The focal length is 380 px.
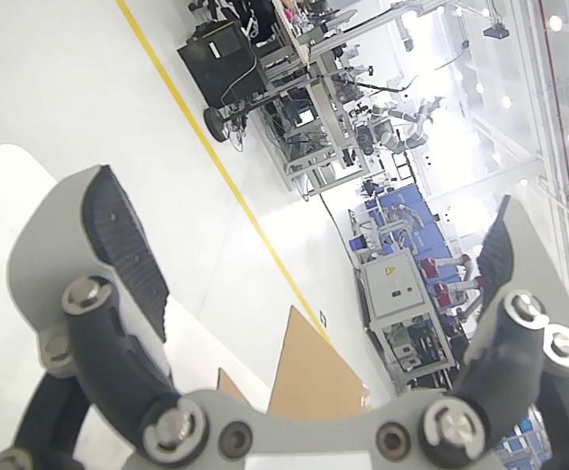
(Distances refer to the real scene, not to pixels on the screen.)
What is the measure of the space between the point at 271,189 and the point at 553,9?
4.826 meters

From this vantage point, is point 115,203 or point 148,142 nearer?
point 115,203

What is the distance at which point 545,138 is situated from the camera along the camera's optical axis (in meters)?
5.635

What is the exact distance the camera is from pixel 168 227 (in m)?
1.928

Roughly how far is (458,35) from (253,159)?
544.8 centimetres

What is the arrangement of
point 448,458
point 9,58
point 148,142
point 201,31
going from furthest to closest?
point 201,31 > point 148,142 > point 9,58 > point 448,458

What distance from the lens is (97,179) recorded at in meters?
0.125

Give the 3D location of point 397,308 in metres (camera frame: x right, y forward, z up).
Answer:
(1.434, 4.814, -0.928)

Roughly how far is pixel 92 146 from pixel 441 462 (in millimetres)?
1772

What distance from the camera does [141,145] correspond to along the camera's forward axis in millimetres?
1913

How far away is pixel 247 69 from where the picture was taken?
268.8 cm

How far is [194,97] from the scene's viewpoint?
2.685 meters

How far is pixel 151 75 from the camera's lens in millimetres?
2210

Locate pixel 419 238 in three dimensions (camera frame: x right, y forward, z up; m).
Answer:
(2.032, 5.564, -0.059)

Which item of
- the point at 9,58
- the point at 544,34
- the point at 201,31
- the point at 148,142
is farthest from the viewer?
the point at 544,34

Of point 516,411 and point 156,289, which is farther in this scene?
point 156,289

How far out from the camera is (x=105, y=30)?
1895 mm

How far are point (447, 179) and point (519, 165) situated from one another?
1.305 m

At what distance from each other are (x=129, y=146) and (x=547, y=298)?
1.951m

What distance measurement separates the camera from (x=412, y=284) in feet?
16.041

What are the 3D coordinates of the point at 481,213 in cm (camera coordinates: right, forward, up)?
(373.8, 682.9, 37.1)

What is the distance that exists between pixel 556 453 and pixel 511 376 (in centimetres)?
2.2

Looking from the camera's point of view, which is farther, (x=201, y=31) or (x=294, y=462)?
(x=201, y=31)
